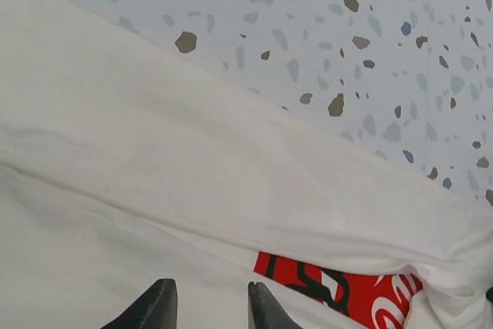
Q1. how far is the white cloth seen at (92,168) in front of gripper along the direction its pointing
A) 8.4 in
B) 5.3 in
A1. B) 5.3 in

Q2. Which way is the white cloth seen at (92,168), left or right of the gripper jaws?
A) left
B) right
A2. A) left

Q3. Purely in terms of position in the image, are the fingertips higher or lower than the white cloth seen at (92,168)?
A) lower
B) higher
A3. A) lower

